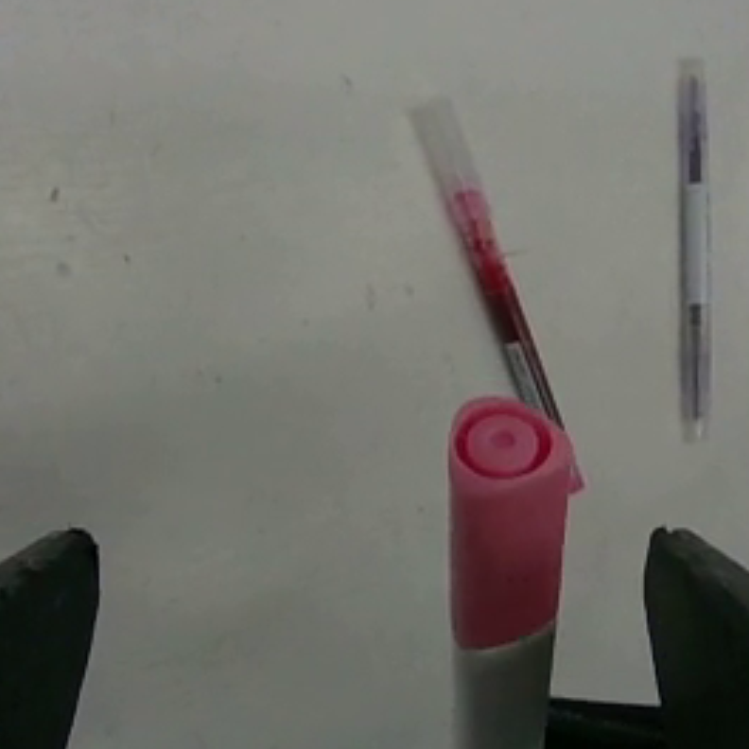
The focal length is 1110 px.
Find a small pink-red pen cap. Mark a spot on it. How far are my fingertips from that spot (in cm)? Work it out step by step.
Where the fingertips would meet: at (384, 554), depth ≈ 14.8 cm
Small pink-red pen cap: at (506, 449), depth ≈ 10.4 cm
Ahead = object depth - fingertip depth = 10.4 - 14.8 = -4.4 cm
Right of the fingertips ≈ 1.4 cm
Down from the fingertips ≈ -1.7 cm
Straight-line distance = √(ahead² + right² + down²) = √((-4.4)² + 1.4² + (-1.7)²) = 4.9 cm
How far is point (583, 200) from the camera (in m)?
0.407
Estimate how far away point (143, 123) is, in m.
0.294
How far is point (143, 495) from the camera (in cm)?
28.9
